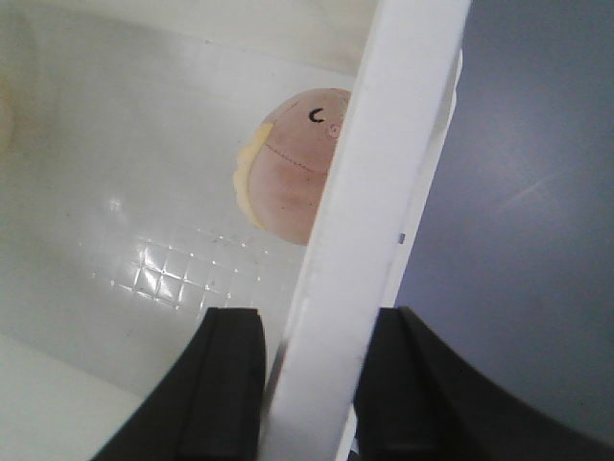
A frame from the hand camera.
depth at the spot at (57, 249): 14.6 inches
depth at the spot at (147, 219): 14.0 inches
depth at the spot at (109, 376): 13.9 inches
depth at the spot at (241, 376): 3.4 inches
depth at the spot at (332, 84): 12.5 inches
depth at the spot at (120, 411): 12.8 inches
